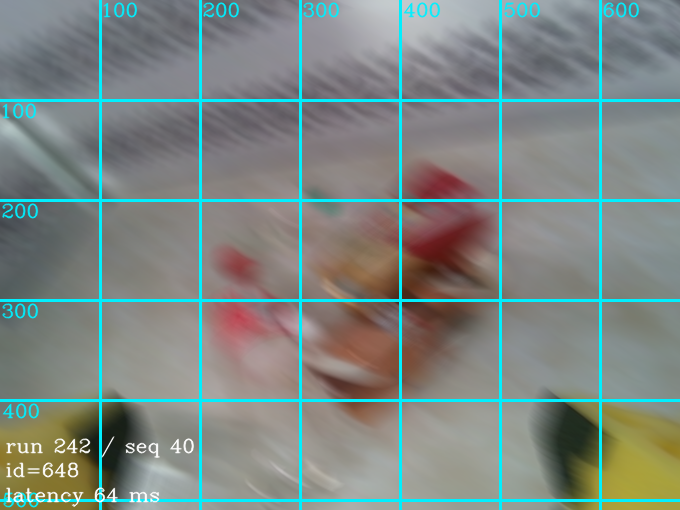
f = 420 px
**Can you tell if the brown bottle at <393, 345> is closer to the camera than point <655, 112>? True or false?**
True

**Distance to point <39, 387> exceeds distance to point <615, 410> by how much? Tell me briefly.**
Point <39, 387> is more remote from the camera than point <615, 410> by 39.6 cm.

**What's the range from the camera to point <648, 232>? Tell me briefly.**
In this image, the depth of point <648, 232> is roughly 31.5 cm.

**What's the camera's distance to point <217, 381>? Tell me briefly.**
The estimated depth of point <217, 381> from the camera is 38.4 cm.

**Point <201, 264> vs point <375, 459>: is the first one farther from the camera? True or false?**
True

